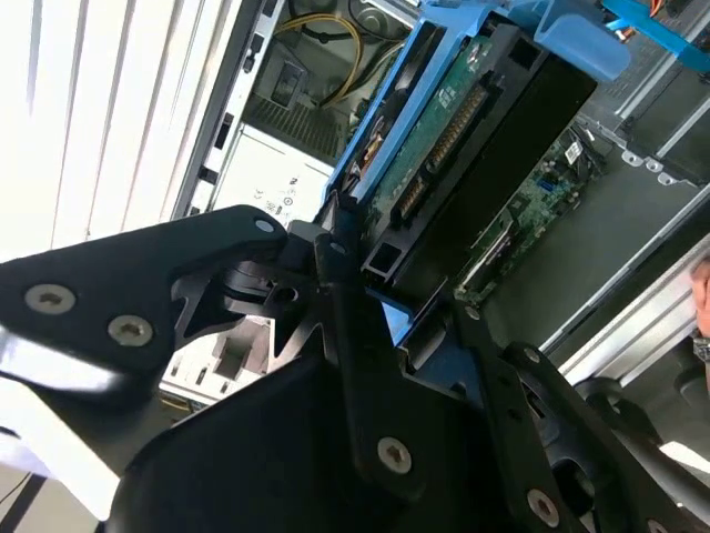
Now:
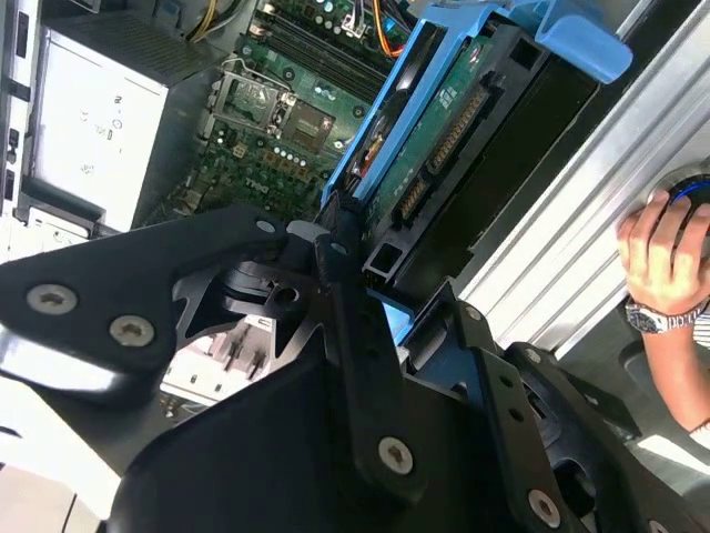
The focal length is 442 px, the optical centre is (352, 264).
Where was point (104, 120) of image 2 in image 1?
[277, 198]
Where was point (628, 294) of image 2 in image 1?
[695, 329]
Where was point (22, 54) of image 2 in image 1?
[220, 146]
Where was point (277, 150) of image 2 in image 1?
hidden
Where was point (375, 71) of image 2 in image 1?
hidden
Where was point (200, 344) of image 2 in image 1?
hidden
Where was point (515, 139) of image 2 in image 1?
moved
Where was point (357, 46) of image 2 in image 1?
hidden
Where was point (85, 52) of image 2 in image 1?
[272, 142]
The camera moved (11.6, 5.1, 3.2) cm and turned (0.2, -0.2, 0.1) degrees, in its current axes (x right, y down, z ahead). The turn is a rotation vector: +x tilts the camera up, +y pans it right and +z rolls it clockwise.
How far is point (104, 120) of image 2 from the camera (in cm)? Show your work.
Same point in image 1: (277, 198)
Lens distortion: small
With the camera's turn undone = (277, 198) rotated by (-0.2, 0.2, -0.1) degrees = (279, 200)
Parallax in x = 279 - 104 = 175 px
Pixels from centre = 279 - 352 = -73 px
Depth = (focal length · move right - pixels from centre · move ahead) / parallax = (442 · 11.6 - (-73) · 3.2) / 175 = (5127.2 - (-233.6)) / 175 = 5360.8 / 175 = 30.6 cm
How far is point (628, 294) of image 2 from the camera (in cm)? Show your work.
Same point in image 1: (695, 329)
Lens distortion: small
With the camera's turn undone = (695, 329) rotated by (-0.2, 0.2, -0.1) degrees = (698, 330)
Parallax in x = 698 - 628 = 70 px
Pixels from centre = 698 - 352 = 346 px
Depth = (focal length · move right - pixels from centre · move ahead) / parallax = (442 · 11.6 - 346 · 3.2) / 70 = (5127.2 - 1107.2) / 70 = 4020 / 70 = 57.4 cm
